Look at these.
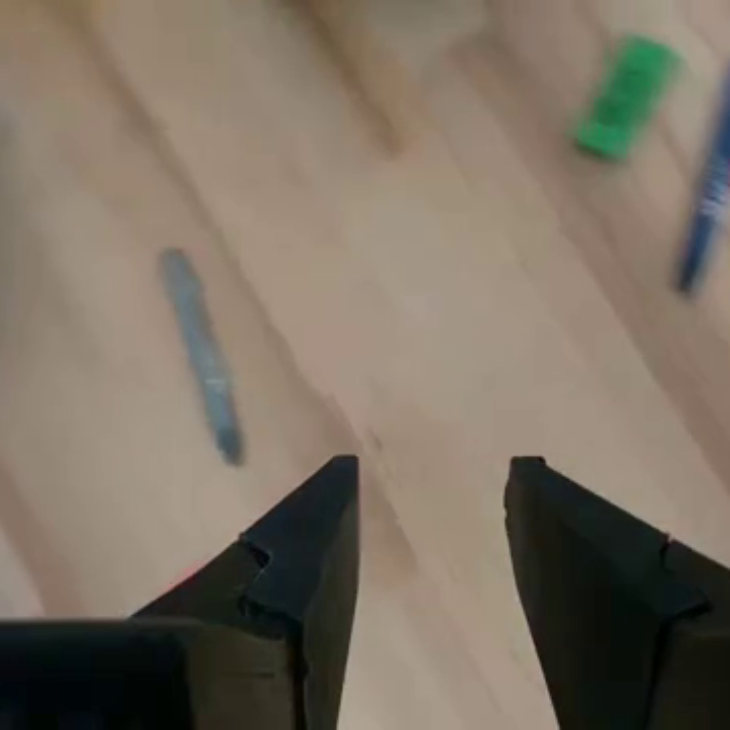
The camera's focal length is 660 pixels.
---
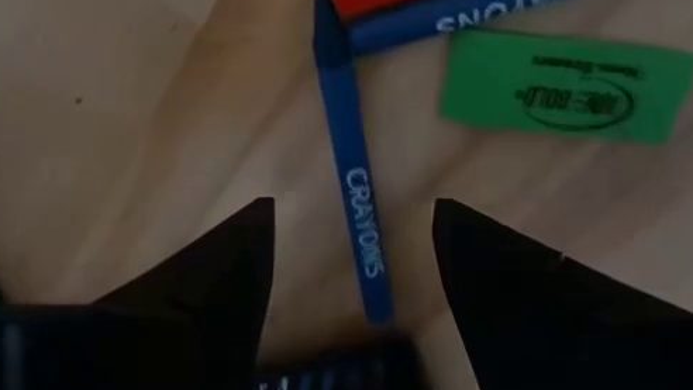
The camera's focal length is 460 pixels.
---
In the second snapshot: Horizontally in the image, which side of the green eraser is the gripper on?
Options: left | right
left

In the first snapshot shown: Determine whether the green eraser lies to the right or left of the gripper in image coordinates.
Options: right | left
right

